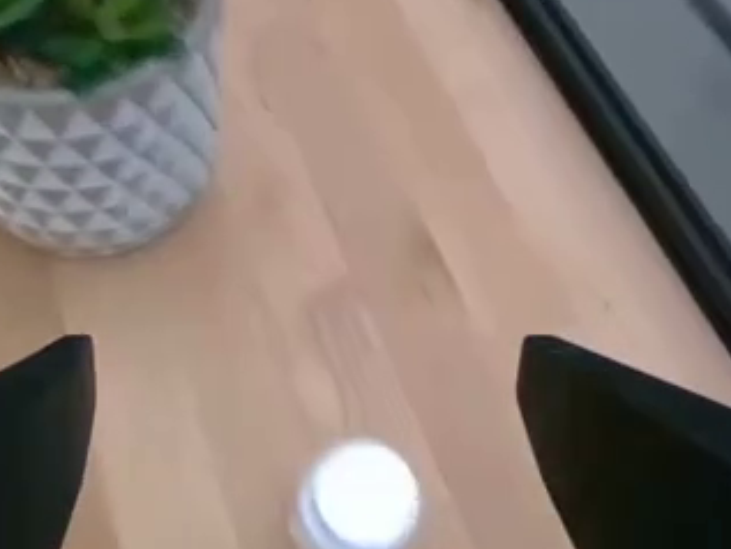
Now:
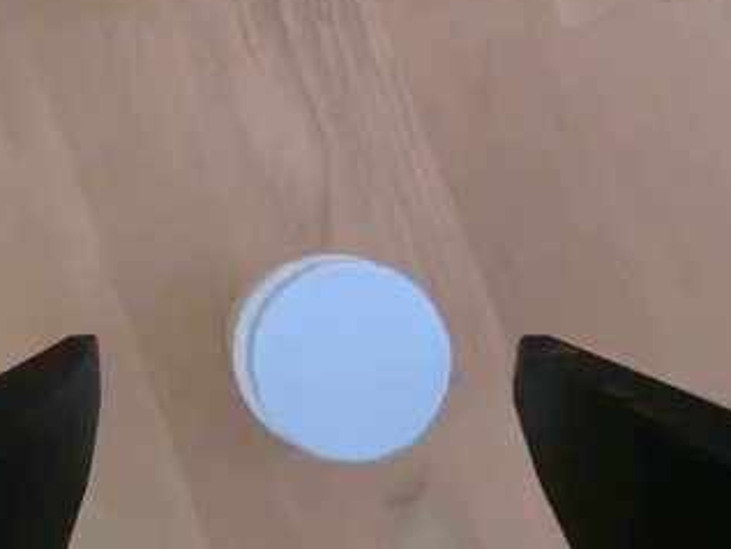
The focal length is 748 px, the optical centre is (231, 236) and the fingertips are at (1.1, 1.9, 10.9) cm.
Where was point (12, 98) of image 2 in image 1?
[165, 374]
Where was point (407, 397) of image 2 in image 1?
[394, 508]
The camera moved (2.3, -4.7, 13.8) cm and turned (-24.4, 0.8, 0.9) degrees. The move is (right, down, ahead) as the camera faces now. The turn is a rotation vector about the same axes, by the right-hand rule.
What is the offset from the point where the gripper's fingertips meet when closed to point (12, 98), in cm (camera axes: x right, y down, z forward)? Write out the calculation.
Same point in image 1: (165, 374)
Lens distortion: small
Without the rotation = (165, 374) rotated by (24.4, -0.8, -0.9) degrees = (153, 51)
Parallax in x = 153 - 12 = 141 px
Pixels from centre = 153 - 231 = -78 px
Depth = (focal length * move right - pixels from centre * move ahead) / parallax = (748 * 2.3 - (-78) * 13.8) / 141 = (1720.4 - (-1076.4)) / 141 = 2796.8 / 141 = 19.8 cm
Right of the camera = (x - centre x) * depth / focal length = (12 - 231) * 19.8 / 748 = -5.8 cm
Down from the camera = (y - centre y) * depth / focal length = (98 - 236) * 19.8 / 748 = -3.7 cm
From the fingertips = (right, down, depth) - fingertips = (-5.8, -3.7, 19.8) - (1.1, 1.9, 10.9) = (-6.9, -5.6, 8.9) cm
Between the fingers? no
